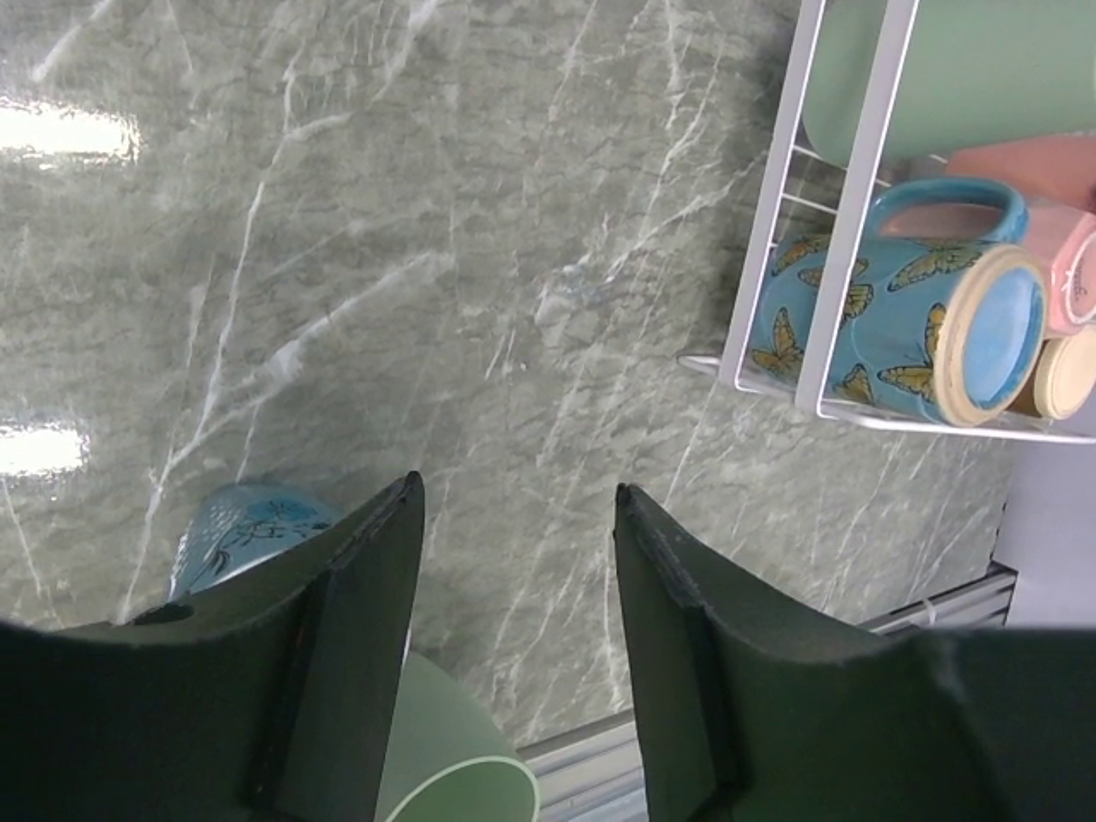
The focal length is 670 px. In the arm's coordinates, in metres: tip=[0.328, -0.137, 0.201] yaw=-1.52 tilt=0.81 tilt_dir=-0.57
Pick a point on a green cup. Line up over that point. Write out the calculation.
Green cup: at (435, 728)
Where the gripper would land: (319, 364)
Gap right in the picture ≈ 0.022 m
Gap up in the picture ≈ -0.153 m
Picture right, in the arm's axes = (cos(yaw), sin(yaw)) = (cos(-1.52), sin(-1.52)) = (0.051, -0.999)
Picture up, in the arm's axes = (-sin(yaw), cos(yaw)) = (0.999, 0.051)
Move = gap right × picture right + gap up × picture up = 0.022 × (0.051, -0.999) + (-0.153) × (0.999, 0.051) = (-0.152, -0.030) m
Target = tip + move = (0.328, -0.137) + (-0.152, -0.030) = (0.176, -0.167) m
Distance to move = √((-0.152)² + (-0.030)²) = 0.155 m
Already lined up (within 0.02 m)? 0.155 ≥ 0.02, so no
